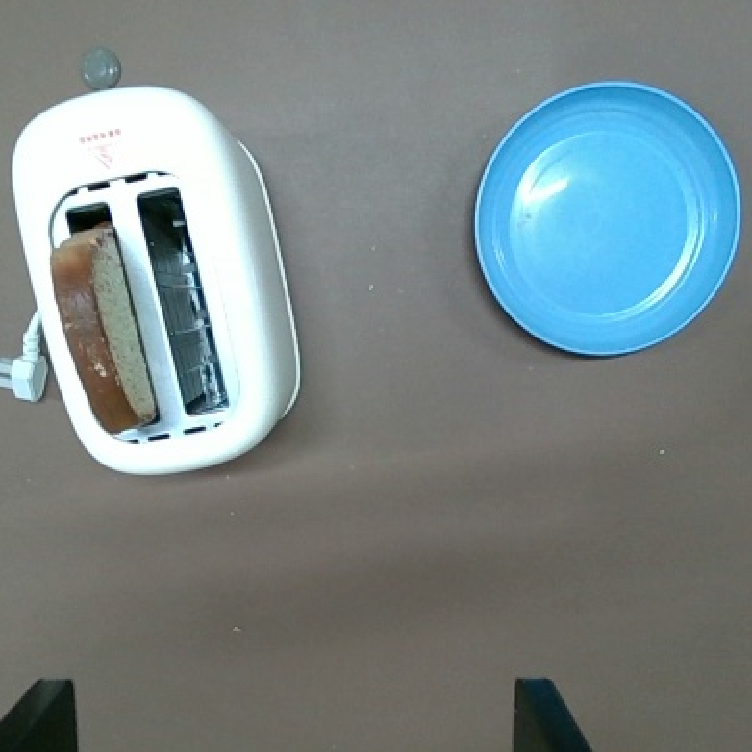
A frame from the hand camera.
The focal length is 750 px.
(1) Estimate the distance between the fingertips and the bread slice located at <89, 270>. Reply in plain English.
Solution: 26.4 centimetres away.
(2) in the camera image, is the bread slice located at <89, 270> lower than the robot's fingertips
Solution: No.
